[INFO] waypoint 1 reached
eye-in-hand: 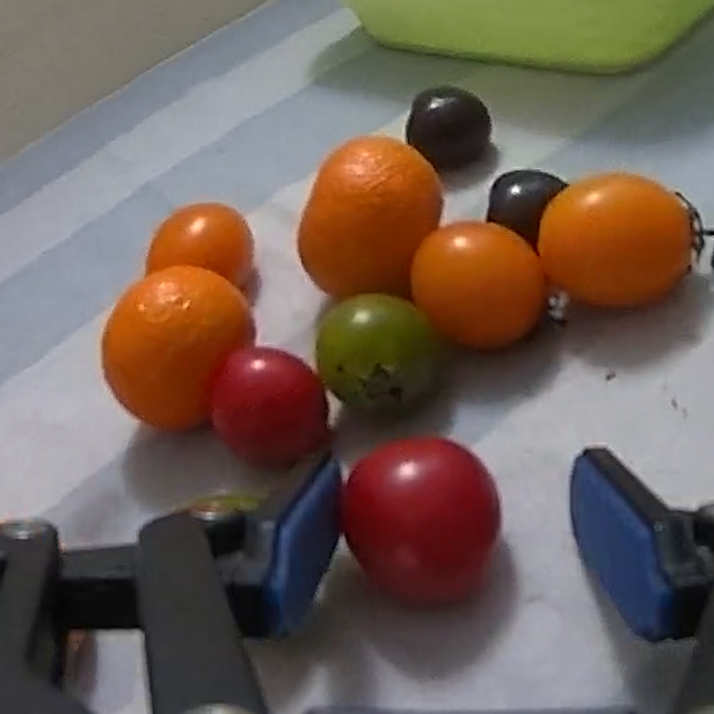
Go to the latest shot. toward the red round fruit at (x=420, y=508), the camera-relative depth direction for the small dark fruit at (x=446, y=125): closer
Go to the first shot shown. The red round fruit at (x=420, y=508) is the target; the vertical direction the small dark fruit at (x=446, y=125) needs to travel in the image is down.
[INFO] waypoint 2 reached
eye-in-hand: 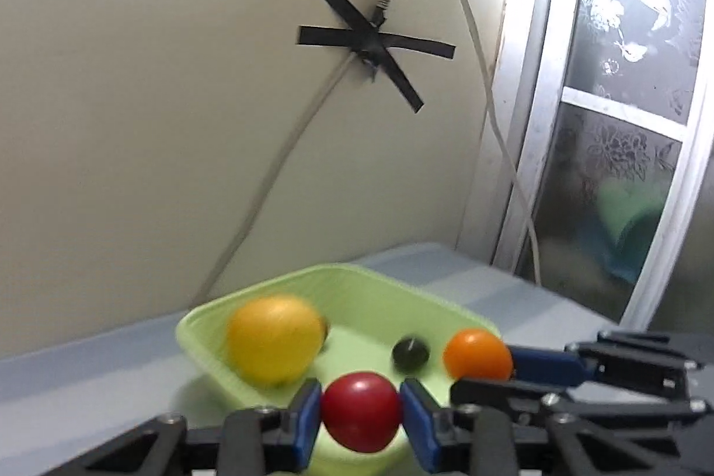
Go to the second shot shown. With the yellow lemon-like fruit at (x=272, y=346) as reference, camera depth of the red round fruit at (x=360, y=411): closer.
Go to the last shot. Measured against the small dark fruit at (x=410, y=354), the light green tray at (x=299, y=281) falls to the left in the image.
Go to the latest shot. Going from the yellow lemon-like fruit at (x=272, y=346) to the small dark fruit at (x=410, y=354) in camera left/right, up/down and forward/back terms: 9.2 cm right, 1.3 cm down and 4.8 cm forward.
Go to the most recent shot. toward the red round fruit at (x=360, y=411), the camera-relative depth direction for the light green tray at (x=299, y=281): closer
